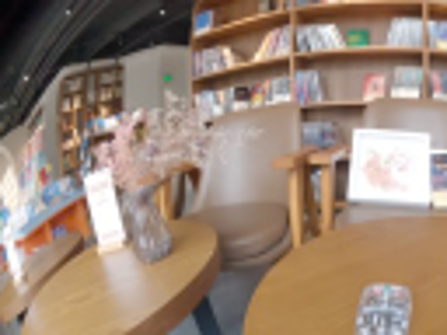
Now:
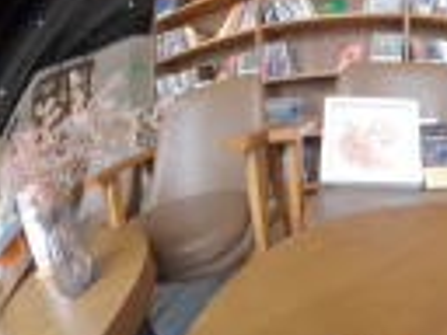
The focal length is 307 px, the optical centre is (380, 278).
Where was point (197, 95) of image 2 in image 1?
[240, 117]
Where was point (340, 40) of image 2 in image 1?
[366, 70]
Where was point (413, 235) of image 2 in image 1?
[414, 234]
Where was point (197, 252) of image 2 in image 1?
[246, 247]
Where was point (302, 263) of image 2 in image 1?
[338, 246]
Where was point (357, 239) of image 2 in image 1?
[376, 235]
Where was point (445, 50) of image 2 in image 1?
out of view
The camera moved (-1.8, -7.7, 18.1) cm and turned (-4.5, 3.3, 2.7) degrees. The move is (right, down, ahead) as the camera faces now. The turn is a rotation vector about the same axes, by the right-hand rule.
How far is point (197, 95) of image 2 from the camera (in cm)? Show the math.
Same point in image 1: (240, 117)
Lens distortion: too large to triangulate
Estimated depth ≈ 82.1 cm
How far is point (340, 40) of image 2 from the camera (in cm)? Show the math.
Same point in image 1: (366, 70)
Lens distortion: too large to triangulate
Estimated depth ≈ 155.4 cm
